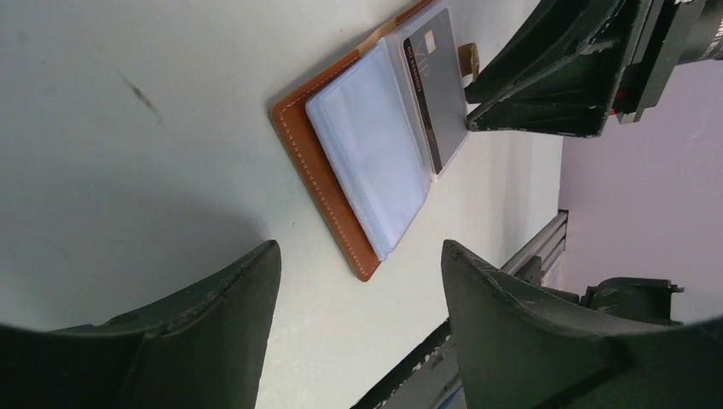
to line up with the gripper, the grey credit card should go in the frame to the left.
Horizontal direction the black credit card marked VIP must be moved in the image to align with the gripper: left.
